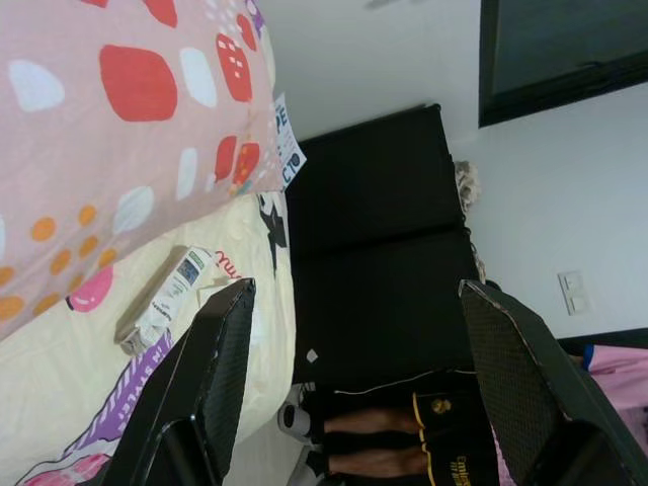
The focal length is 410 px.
Point (170, 167) is more remote from the camera than point (516, 302) by 17.0 cm.
Point (349, 17) is more remote from the camera than point (75, 464) by 72.4 cm.
Point (271, 302) is more remote from the camera than point (222, 370) by 61.2 cm.
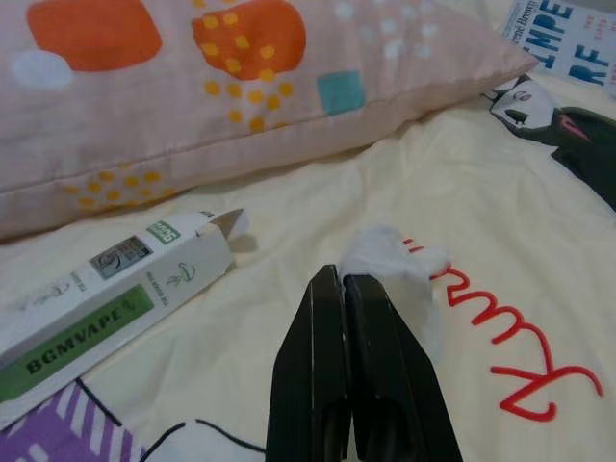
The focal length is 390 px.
Point (79, 188) is more remote from the camera than point (353, 337) by 13.6 cm.
Point (506, 280) is more remote from the camera than point (532, 434) by 5.0 cm.
Point (232, 180) is more remote from the camera than point (279, 311) by 5.5 cm.
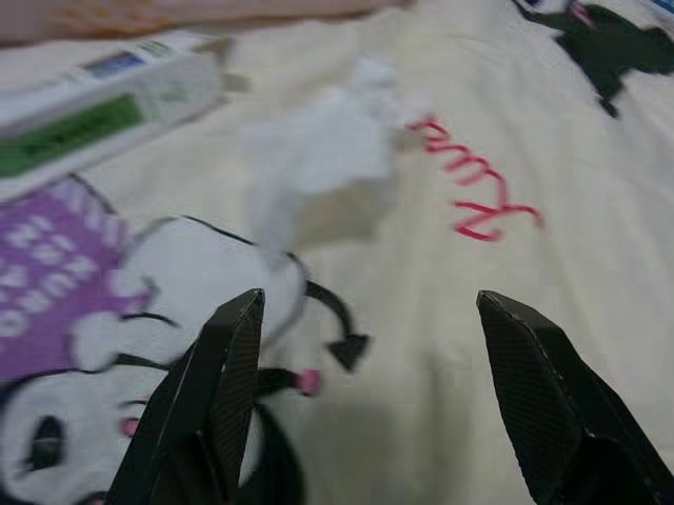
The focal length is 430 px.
Point (55, 162) is more remote from the camera than point (355, 186) by 3.4 cm.
Point (124, 17) is more remote from the camera than point (43, 227) by 5.7 cm.
